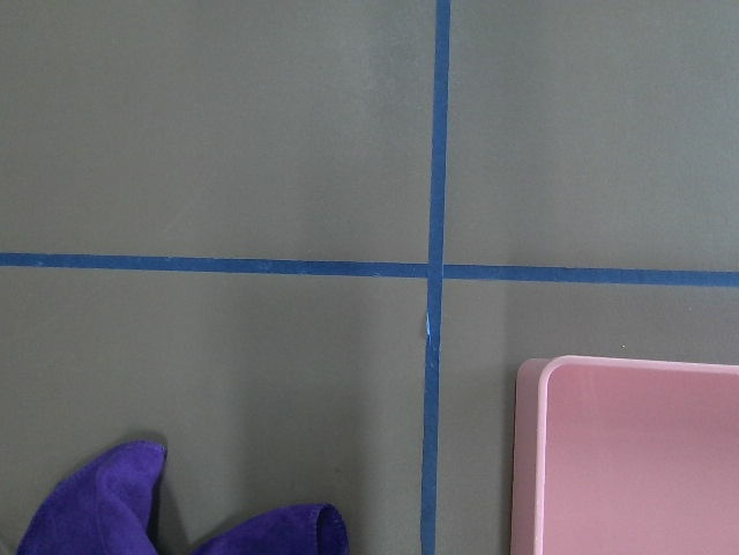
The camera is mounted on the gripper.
1. What's the z-distance of the surface at <659, 172> from the camera? (Unit: mm)
367 millimeters
2. the depth at the surface at <601, 27>? (Unit: mm)
377 millimeters
3. 190 millimeters: is the surface at <612, 190> farther than that from the camera? Reply YES or NO.
YES
4. Tell me the distance between the camera and the surface at <562, 313>. (Unit: mm)
365 millimeters
